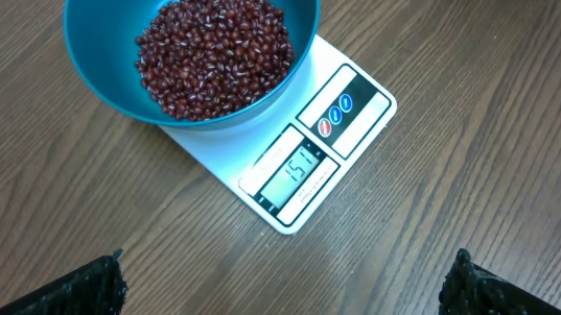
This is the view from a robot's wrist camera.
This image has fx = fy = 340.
**What's the distance to the spot at x=356, y=37 from the camera position? Measure in meters. A rough figure will do. Answer in a sentence.**
The depth is 0.32 metres.

**Estimate depth: the spot at x=84, y=272. Measure in meters. A rough figure will do. Tell me briefly.**
Roughly 0.08 metres from the viewpoint.

**What's the camera's distance to the spot at x=39, y=280? Measure in meters. A rough figure will do. Tell me briefly.**
0.29 metres, roughly.

**What's the depth to the spot at x=212, y=85? Measure in meters. A rough figure will do. Answer in a sentence.**
That's 0.26 metres.

**Between the spot at x=39, y=280 and the spot at x=330, y=306, what's the distance? Measure in meters. A rough figure will do. Tell me briefly.**
Roughly 0.24 metres in a straight line.

**How far is the spot at x=187, y=220 from where the picture was taken? Measure in meters. A rough figure will do. Answer in a sentence.**
The spot at x=187, y=220 sits about 0.29 metres away.

**how far away is the spot at x=218, y=287 from the camera in this shot
Measure in meters. A rough figure will do. Tell me briefly.**
Somewhere near 0.28 metres.

